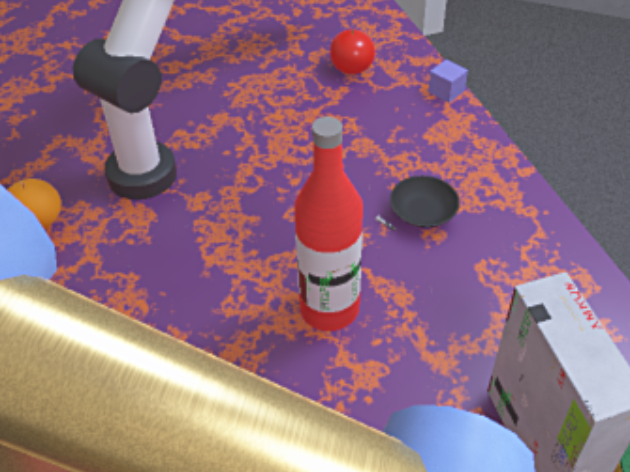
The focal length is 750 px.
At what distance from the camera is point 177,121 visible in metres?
1.219

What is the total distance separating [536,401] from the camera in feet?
2.449

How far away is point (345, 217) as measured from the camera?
0.804 meters

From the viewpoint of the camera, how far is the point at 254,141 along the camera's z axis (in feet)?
3.879

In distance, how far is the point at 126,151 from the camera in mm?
1057

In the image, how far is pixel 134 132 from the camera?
1035 millimetres

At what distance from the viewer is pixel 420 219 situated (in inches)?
41.71

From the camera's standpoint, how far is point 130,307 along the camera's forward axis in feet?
3.220

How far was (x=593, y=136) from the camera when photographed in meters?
2.521
